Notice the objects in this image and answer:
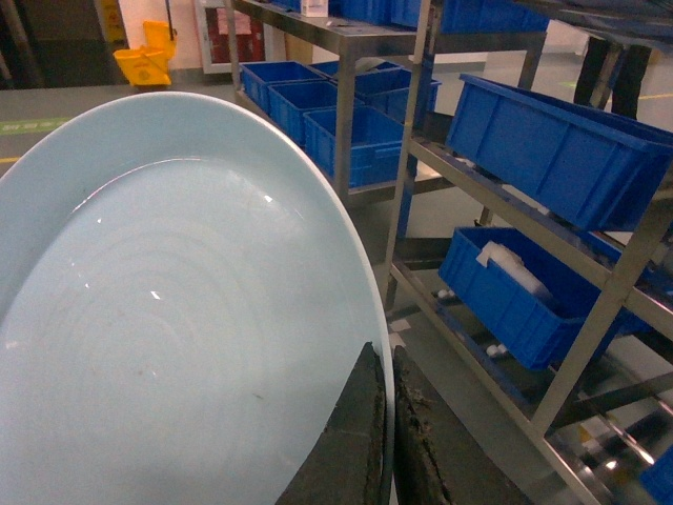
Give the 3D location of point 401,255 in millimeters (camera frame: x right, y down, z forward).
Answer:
(194, -21, 1402)

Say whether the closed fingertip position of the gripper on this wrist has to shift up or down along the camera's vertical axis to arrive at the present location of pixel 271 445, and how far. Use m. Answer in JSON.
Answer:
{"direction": "down", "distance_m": 0.025}

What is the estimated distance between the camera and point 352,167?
4.897ft

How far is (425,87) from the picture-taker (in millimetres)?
1071

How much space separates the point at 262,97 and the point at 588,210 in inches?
73.22

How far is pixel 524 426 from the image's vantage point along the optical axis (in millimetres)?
948

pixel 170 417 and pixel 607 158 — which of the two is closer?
pixel 170 417

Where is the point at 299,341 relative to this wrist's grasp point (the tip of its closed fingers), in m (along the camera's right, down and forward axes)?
(-0.021, -0.001, 0.016)

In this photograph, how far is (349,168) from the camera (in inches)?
57.06

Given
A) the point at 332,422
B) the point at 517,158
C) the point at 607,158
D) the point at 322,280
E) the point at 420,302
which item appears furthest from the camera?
the point at 420,302

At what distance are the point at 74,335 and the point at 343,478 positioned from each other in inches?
4.80

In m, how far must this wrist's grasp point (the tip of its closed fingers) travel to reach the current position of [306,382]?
0.022

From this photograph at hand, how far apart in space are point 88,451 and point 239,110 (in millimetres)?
111

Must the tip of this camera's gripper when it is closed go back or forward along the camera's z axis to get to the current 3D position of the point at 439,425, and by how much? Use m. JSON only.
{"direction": "back", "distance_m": 0.028}

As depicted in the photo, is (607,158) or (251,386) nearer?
(251,386)

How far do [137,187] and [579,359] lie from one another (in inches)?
32.86

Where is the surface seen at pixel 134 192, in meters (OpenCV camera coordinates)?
(-0.072, -0.024, 0.146)

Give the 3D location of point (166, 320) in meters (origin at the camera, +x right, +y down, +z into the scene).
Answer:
(-0.055, 0.018, 0.131)

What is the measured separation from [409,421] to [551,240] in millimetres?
794

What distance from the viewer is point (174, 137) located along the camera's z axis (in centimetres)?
13.5

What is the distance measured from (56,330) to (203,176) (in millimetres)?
76

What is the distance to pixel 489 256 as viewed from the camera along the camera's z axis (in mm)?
1139

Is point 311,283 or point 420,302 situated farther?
point 420,302

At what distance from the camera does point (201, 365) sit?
0.123 meters

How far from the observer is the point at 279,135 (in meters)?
0.113

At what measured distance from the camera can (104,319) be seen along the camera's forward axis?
0.459ft

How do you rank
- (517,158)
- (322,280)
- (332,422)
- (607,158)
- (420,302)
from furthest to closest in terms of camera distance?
(420,302)
(517,158)
(607,158)
(322,280)
(332,422)
